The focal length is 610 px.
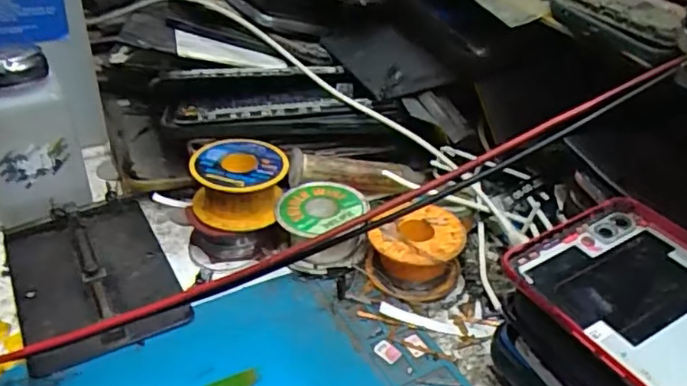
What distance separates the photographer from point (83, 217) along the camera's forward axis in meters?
0.383

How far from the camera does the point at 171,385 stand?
0.286m

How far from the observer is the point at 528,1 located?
31.2 centimetres

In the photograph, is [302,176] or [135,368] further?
[302,176]

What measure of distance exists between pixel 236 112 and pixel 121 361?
0.169m

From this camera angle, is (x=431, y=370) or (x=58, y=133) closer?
(x=431, y=370)

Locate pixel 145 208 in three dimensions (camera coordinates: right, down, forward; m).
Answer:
(-0.130, 0.010, 0.400)

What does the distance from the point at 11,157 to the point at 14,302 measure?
8.4 centimetres

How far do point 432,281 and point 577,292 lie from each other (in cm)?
10.9

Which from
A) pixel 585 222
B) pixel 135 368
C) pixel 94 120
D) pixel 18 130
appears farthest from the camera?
pixel 94 120

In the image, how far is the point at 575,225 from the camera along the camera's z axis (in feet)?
0.863

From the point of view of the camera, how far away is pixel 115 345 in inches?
11.89

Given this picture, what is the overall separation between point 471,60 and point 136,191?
0.238 meters

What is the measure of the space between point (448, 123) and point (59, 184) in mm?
249

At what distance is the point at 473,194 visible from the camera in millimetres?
367

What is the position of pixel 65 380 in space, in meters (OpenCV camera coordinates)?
(-0.131, 0.088, 0.286)

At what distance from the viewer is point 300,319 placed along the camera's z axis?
0.322m

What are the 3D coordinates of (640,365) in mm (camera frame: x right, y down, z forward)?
(102, 59, 209)

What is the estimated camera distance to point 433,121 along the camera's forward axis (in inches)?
15.62

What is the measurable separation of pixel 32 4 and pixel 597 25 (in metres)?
0.339

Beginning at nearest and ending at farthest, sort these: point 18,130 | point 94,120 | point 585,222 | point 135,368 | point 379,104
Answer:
1. point 585,222
2. point 135,368
3. point 18,130
4. point 379,104
5. point 94,120

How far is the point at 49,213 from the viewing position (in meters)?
0.375

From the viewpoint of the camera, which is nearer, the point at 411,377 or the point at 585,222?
the point at 585,222
